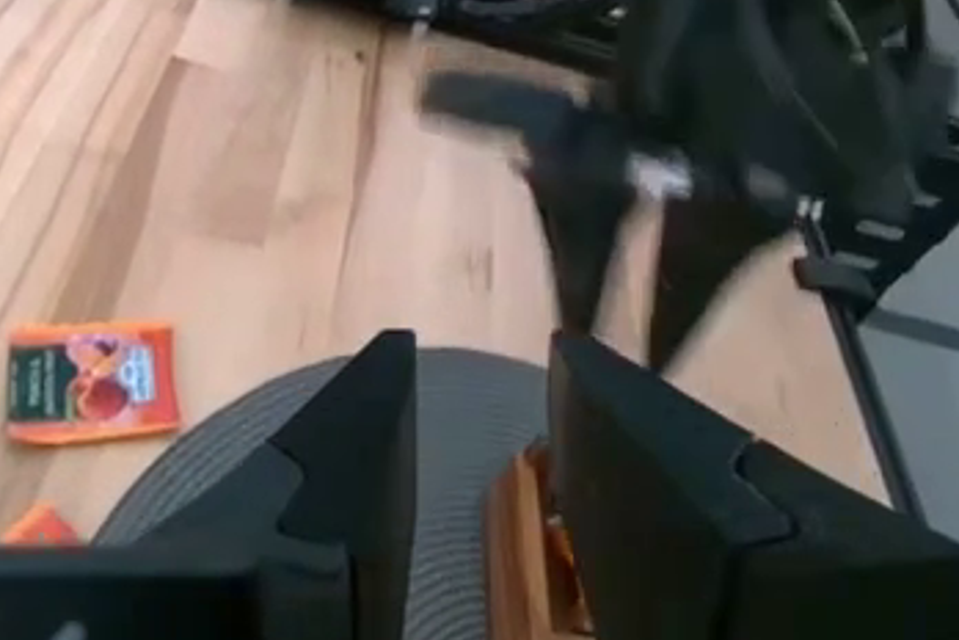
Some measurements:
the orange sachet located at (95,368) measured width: 7.5 centimetres
